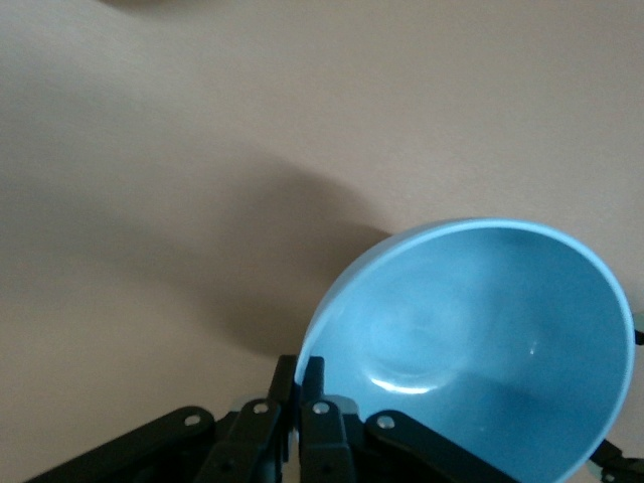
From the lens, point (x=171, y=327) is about 28.0 centimetres away.
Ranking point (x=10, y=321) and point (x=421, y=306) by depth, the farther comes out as point (x=10, y=321).
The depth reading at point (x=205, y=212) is 26.5 centimetres.
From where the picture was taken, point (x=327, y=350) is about 18.4 centimetres away.
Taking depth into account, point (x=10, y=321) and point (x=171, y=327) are 10.7 centimetres apart.
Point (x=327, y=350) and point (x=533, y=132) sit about 22.0 centimetres from each other.
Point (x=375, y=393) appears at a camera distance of 19.8 centimetres.
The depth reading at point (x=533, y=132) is 27.9 centimetres.
